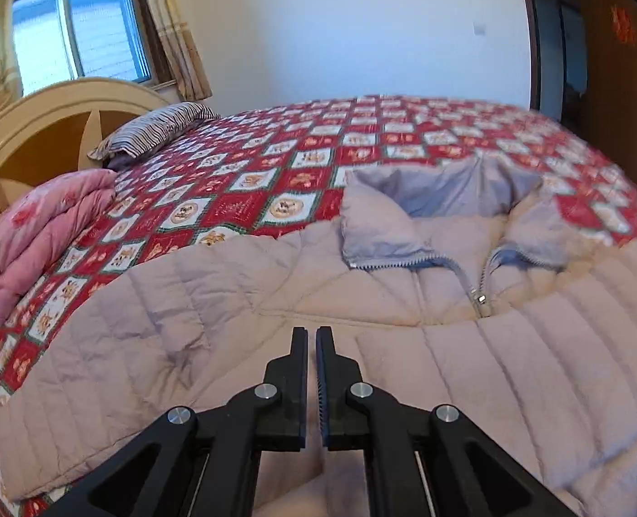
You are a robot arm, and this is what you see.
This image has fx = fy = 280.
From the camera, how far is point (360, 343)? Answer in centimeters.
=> 17.4 centimetres
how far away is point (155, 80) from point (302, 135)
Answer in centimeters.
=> 141.7 centimetres
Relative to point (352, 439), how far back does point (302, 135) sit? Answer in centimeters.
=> 62.0 centimetres
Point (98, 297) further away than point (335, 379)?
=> yes
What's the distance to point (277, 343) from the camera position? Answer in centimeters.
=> 18.2 centimetres
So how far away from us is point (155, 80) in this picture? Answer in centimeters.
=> 128.6 centimetres
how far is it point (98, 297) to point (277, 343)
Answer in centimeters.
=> 19.4 centimetres
